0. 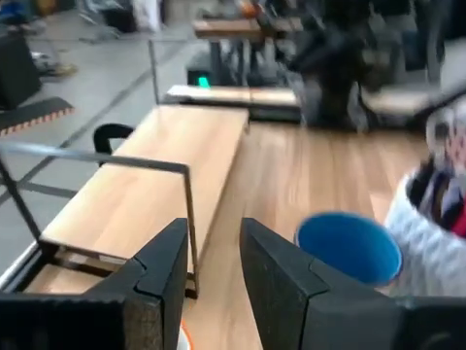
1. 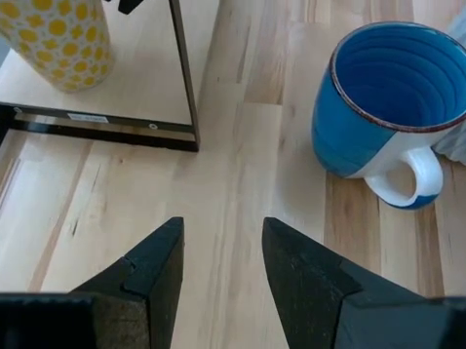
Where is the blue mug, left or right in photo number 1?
right
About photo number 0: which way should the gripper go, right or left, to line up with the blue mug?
right
